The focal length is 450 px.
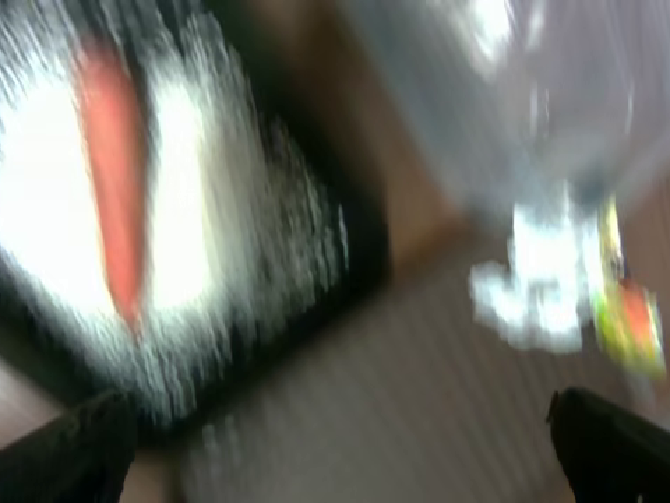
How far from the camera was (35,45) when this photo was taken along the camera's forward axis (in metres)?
0.208

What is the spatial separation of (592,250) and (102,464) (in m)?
0.380

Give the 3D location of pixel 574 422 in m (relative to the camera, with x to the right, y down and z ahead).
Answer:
(0.045, 0.032, 0.083)

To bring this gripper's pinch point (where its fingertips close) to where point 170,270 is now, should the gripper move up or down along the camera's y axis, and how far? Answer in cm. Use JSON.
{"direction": "up", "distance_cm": 2.3}

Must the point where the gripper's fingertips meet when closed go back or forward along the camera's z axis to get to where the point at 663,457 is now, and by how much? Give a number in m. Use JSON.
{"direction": "back", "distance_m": 0.031}

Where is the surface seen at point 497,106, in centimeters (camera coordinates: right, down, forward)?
(11.7, -10.4, 32.5)

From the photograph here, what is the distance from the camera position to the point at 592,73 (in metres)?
0.353

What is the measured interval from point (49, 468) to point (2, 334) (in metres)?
0.198

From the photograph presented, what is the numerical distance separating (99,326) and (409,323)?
204 mm

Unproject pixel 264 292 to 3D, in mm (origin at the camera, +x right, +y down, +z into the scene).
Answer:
(-44, 25, 282)

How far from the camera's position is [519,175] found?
343 millimetres

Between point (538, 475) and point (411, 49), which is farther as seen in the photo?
point (538, 475)

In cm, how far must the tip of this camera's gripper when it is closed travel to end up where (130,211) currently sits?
17.8

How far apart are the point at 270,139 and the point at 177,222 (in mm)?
71

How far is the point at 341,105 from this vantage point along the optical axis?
0.916 ft

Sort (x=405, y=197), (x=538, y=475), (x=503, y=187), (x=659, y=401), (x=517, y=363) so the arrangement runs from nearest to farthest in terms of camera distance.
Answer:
(x=405, y=197) < (x=503, y=187) < (x=517, y=363) < (x=538, y=475) < (x=659, y=401)

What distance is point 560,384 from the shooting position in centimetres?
43.0

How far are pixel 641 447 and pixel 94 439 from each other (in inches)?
3.66

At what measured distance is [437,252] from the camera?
332 millimetres

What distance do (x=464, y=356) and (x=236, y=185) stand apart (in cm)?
22.9

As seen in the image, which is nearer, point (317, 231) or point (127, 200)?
point (127, 200)

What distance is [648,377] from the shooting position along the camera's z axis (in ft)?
1.622

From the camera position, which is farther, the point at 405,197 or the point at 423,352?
the point at 423,352

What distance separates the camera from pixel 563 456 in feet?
0.289

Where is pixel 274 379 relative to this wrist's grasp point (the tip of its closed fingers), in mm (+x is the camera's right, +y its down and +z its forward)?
(-40, 50, 204)

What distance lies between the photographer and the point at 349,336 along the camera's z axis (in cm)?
31.6

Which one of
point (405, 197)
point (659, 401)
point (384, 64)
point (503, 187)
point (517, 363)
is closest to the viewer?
point (384, 64)
